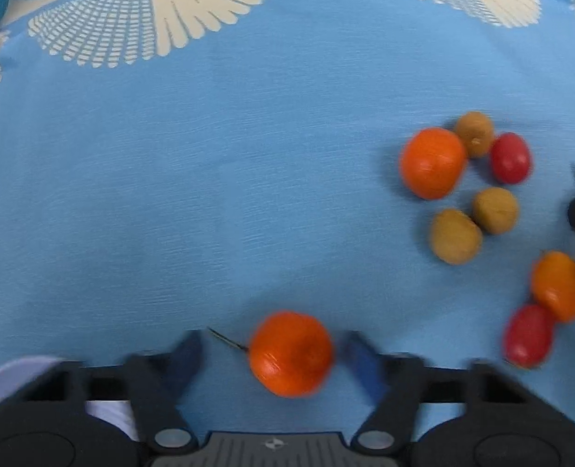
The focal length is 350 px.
Between point (64, 439) and point (24, 294), the greater distance from the camera belongs to point (24, 294).
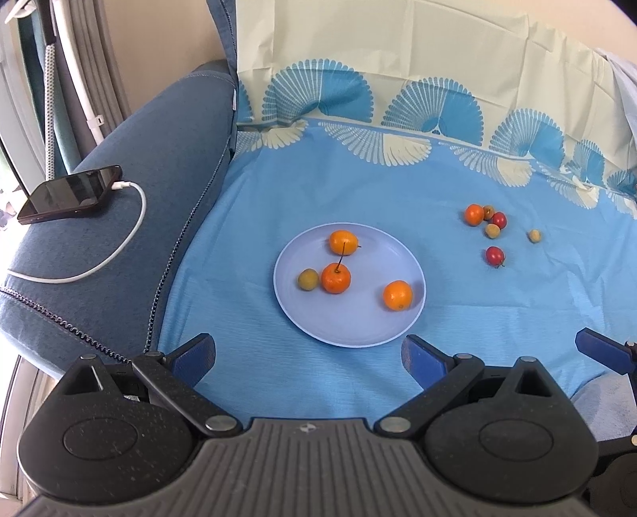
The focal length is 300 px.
Between point (241, 318) and point (438, 39), the greater distance from the camera belongs to point (438, 39).
